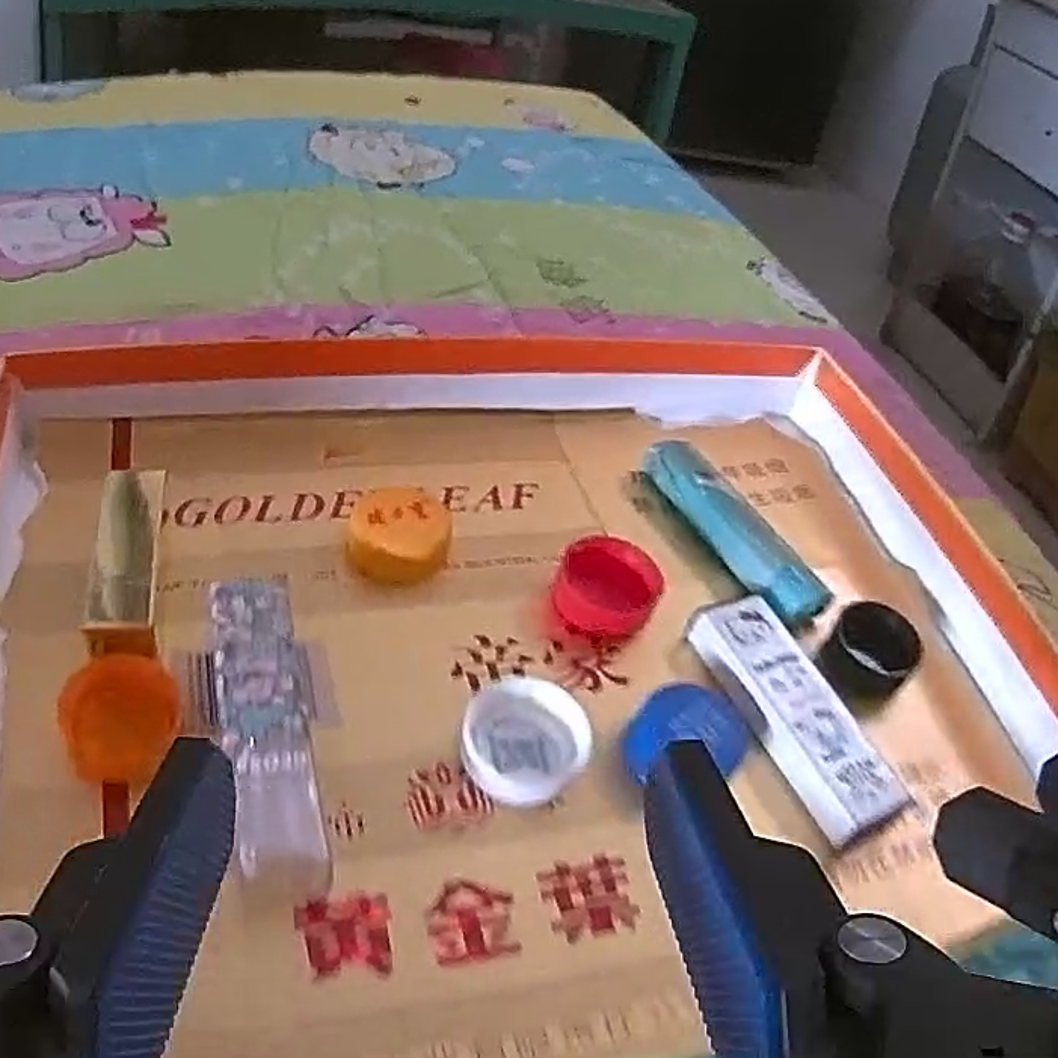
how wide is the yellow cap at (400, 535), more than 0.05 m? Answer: No.
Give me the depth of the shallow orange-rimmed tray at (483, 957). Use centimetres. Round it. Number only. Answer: 18
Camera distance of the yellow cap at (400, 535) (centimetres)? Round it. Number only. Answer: 26
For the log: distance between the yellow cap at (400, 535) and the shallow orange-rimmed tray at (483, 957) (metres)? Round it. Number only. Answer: 0.12
